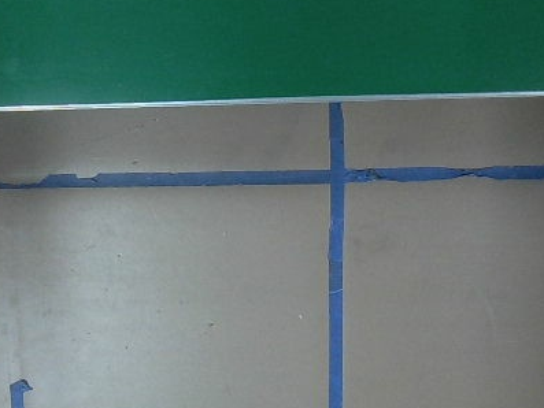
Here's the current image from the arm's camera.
Prompt: What is the Euclidean distance between the point at (543,136) and the point at (384,304)? Use cm.
Response: The distance is about 16.3 cm.

Prompt: How far is the point at (293,396) from me, looking through this camera? Use cm.
Response: Around 47.5 cm.

Prompt: What's the spatial distance between the point at (140,308) and the point at (293,396)? Use cm.
Response: They're about 13.5 cm apart.

Prompt: Depth estimate for the point at (384,304), please. Use cm.
Response: Close to 46.9 cm.

Prompt: Measure the straight-line distance from the point at (150,36) to the point at (118,379). Use cm.
Response: My estimate is 25.7 cm.

